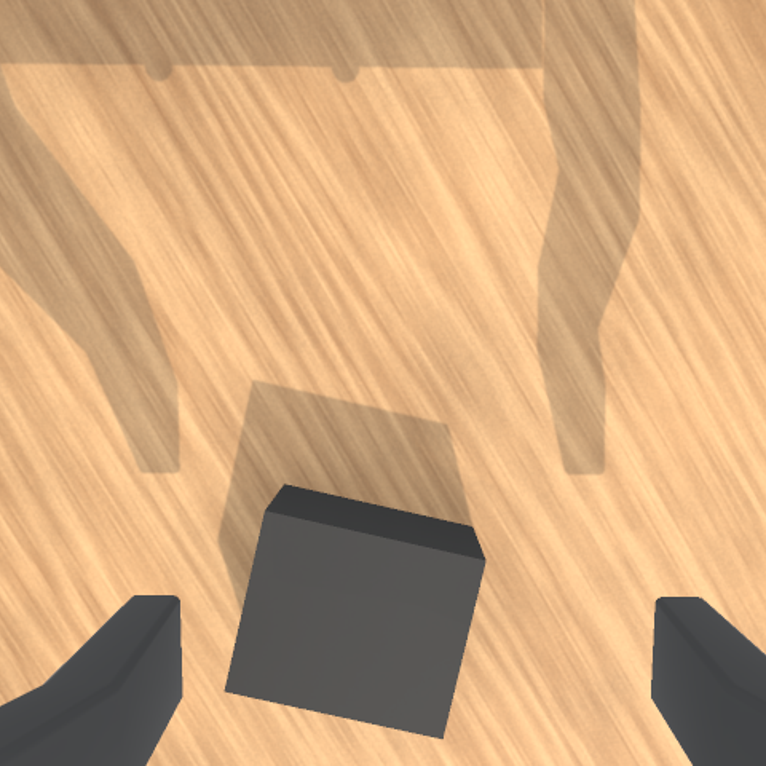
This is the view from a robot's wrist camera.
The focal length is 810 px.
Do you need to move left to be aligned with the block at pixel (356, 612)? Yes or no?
yes
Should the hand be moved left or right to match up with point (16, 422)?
left
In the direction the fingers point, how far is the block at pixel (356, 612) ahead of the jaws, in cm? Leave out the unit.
1.3
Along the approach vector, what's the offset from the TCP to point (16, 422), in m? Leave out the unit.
0.040
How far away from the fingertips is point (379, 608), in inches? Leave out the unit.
0.6
